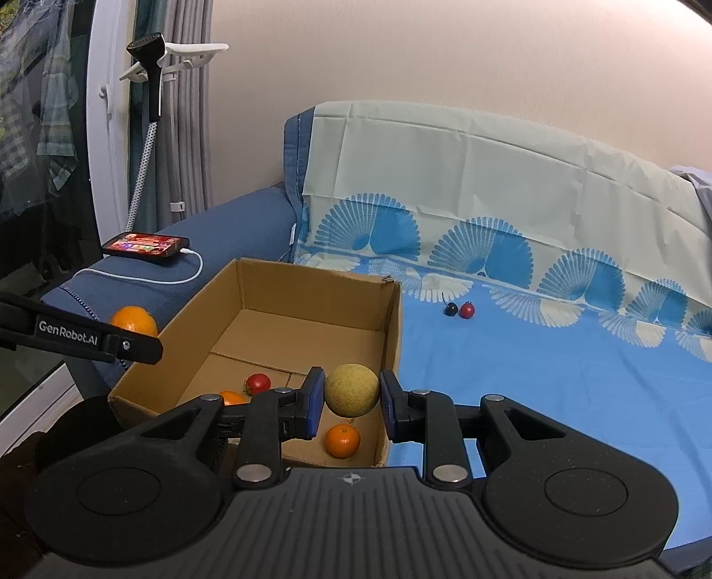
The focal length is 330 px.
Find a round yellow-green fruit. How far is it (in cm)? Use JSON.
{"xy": [352, 389], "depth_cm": 13.1}
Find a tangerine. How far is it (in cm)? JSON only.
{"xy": [342, 439], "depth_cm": 34.4}
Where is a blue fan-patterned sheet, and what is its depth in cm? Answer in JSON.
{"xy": [624, 374], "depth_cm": 50.6}
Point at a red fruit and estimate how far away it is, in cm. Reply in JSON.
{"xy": [466, 310], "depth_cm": 66.9}
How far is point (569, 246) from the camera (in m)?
0.72
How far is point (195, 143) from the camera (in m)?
1.00
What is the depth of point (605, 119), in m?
0.67
